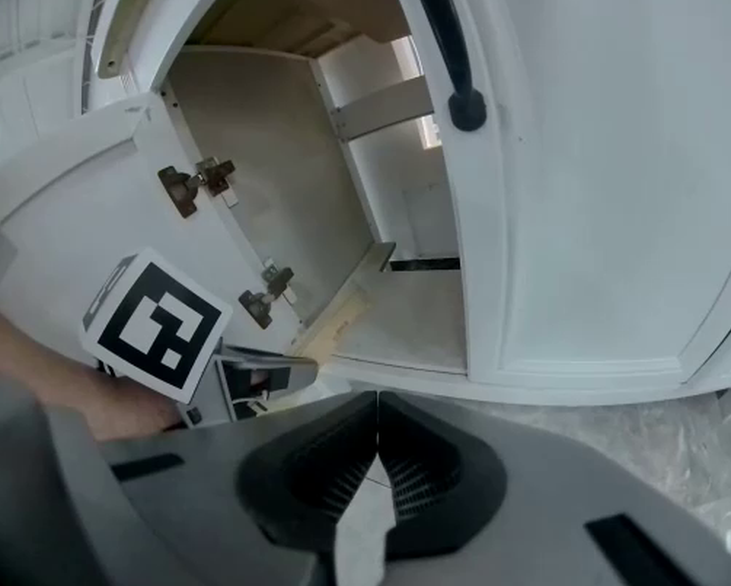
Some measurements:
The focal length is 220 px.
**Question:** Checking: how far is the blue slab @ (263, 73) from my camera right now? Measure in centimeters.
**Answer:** No blue slab in this image

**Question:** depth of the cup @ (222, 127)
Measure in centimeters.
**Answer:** No cup in this image

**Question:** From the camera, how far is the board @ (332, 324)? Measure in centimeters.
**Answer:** About 26.3 cm

